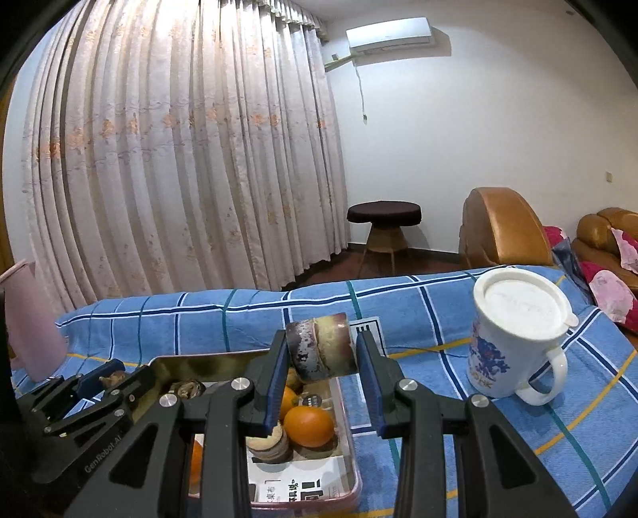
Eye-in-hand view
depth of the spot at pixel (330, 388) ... 21.7 centimeters
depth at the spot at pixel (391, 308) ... 25.4 centimeters
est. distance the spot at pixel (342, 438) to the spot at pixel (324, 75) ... 255.6 centimeters
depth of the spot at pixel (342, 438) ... 16.9 centimeters
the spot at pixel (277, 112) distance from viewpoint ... 145.8 centimeters
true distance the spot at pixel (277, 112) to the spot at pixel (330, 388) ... 180.8 centimeters
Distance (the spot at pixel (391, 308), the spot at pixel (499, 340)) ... 12.7 centimeters
